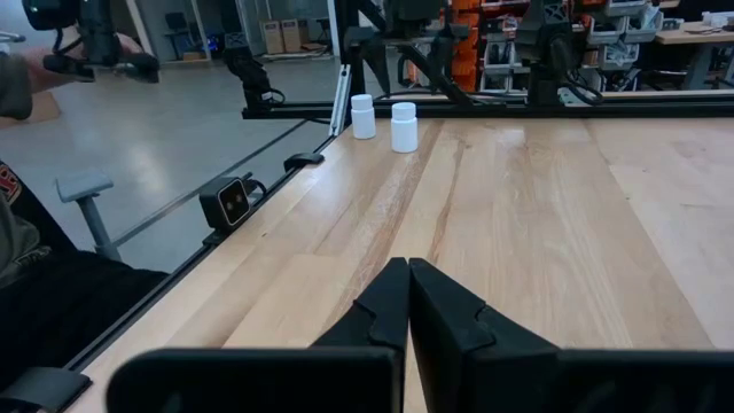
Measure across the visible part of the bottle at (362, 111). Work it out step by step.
Actual span: about 7.4 cm
Edges: (361, 94), (365, 137)
Span in the image = sqrt((365 - 361)^2 + (137 - 94)^2) = 43 px
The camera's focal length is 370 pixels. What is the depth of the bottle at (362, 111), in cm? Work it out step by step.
Depth = focal length * actual span / span in the image = 370 * 7.4 / 43 = 63.7 cm
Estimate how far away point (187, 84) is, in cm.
540.5
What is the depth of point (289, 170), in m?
0.585
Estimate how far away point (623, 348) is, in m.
0.246
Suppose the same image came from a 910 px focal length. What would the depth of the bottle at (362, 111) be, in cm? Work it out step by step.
Depth = focal length * actual span / span in the image = 910 * 7.4 / 43 = 156.6 cm
